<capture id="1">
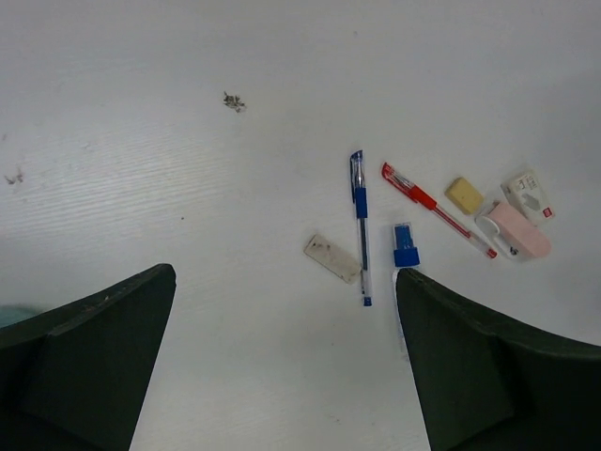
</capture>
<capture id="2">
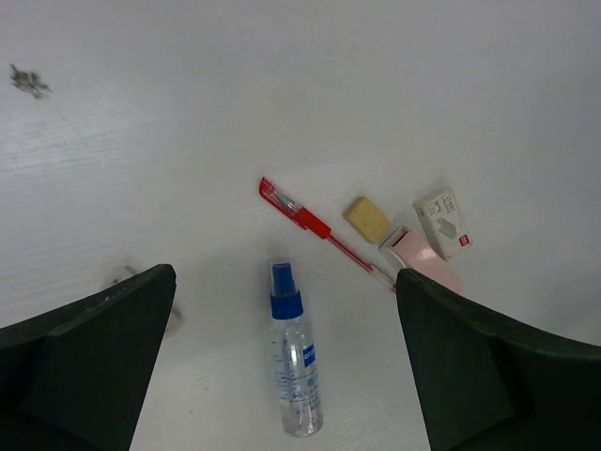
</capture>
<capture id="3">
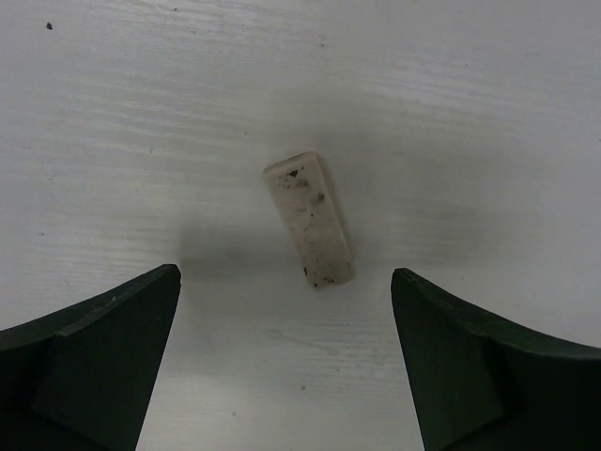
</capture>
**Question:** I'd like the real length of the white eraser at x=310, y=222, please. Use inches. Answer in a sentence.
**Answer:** The object referred to as the white eraser at x=310, y=222 is roughly 2 inches long.

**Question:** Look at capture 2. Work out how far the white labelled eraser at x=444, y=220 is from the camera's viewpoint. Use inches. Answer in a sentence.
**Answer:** The depth of the white labelled eraser at x=444, y=220 is 12 inches.

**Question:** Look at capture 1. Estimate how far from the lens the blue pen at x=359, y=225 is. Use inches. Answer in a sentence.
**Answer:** The blue pen at x=359, y=225 appears at a camera distance of 14 inches.

